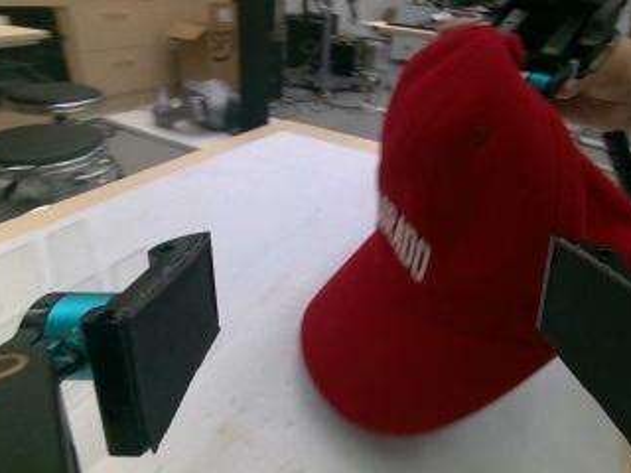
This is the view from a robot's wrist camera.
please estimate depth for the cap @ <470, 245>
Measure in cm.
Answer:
19.1
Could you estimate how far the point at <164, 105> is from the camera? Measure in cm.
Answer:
262.2
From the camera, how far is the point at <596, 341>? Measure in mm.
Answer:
79
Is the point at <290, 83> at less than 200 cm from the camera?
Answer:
no
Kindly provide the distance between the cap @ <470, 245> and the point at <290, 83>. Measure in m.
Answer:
3.853
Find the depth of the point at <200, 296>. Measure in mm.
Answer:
90
